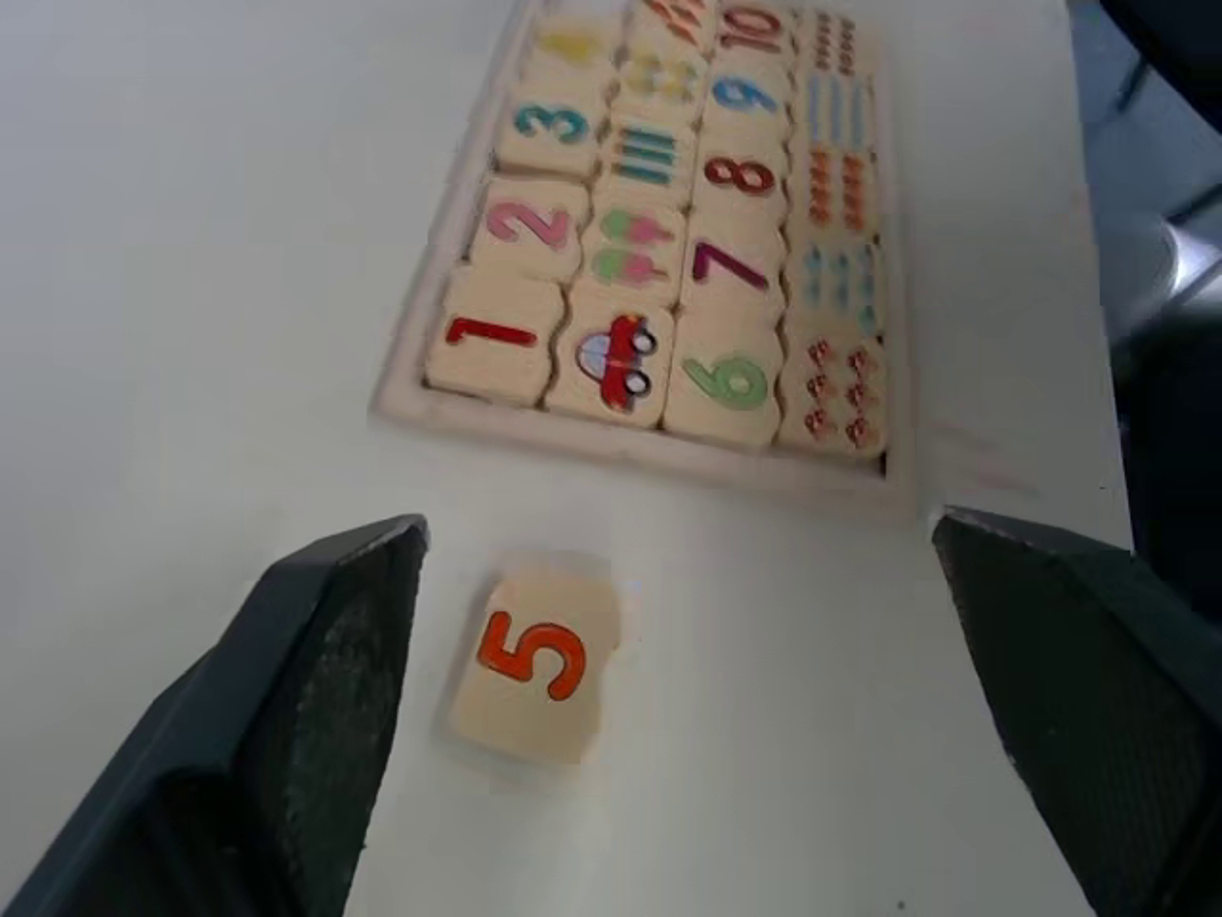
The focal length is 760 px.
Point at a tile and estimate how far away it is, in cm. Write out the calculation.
Position in the image: (541, 661)
Edges: (514, 758), (562, 565)
Size in pixels = sqrt((562 - 514)^2 + (758 - 565)^2) = 199 px
True size ≈ 3.9 cm
Distance from the camera = focal length * true size / size in pixels = 760 * 3.9 / 199 = 14.9 cm
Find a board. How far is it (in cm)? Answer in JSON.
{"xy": [631, 442], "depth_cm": 17.5}
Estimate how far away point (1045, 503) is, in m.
0.189
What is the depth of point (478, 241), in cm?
19.3
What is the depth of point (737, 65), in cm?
24.3
